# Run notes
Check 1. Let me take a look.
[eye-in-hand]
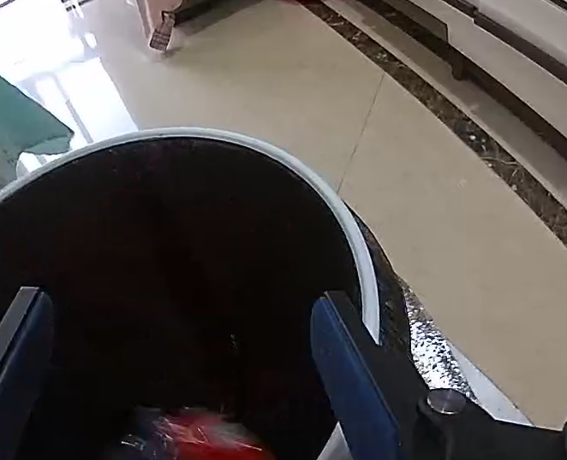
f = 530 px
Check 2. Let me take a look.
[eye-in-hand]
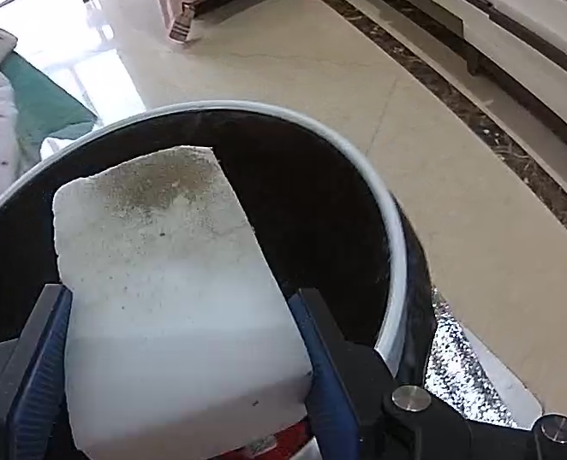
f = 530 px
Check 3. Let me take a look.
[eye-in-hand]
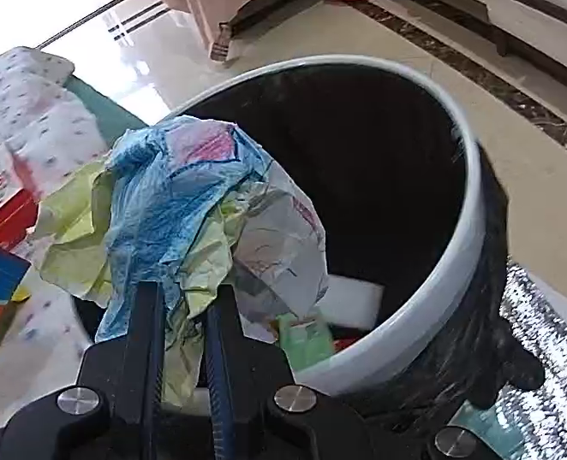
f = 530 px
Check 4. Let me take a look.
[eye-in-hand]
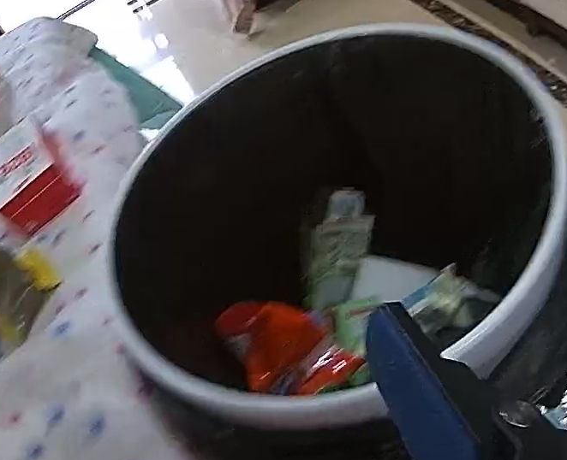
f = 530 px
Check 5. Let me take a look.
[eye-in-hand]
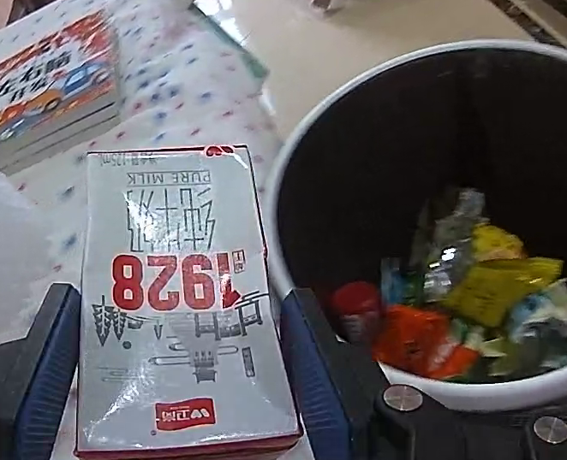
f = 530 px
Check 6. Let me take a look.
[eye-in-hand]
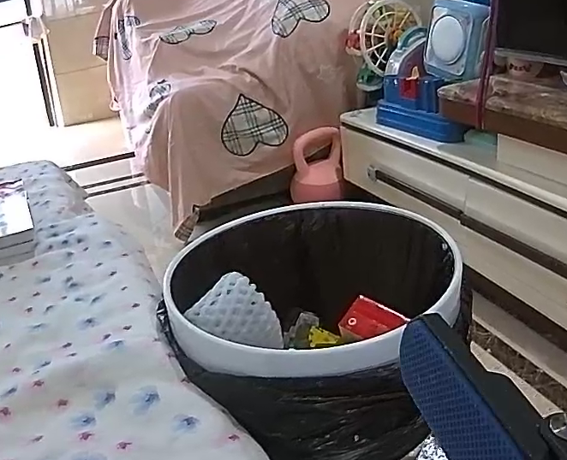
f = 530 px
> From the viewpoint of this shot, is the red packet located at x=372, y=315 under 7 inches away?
no
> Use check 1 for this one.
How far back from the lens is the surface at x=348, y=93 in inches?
about 41.0 inches
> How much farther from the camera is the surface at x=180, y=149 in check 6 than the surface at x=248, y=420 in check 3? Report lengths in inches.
56.2 inches
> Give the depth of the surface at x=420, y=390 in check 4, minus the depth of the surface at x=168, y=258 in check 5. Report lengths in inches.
-1.1 inches
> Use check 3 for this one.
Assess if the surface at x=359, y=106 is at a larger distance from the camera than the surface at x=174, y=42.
no
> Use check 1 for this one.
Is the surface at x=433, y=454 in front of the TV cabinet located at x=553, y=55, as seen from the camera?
yes
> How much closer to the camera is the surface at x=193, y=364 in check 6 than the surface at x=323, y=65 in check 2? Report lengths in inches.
32.9 inches
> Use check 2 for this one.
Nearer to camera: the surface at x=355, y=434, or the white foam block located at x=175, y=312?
the surface at x=355, y=434
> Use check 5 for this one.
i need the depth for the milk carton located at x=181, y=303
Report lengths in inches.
about 4.5 inches
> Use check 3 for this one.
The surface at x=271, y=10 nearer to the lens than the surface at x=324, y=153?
no
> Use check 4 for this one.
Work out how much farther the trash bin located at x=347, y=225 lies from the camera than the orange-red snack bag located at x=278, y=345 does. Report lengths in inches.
about 2.7 inches
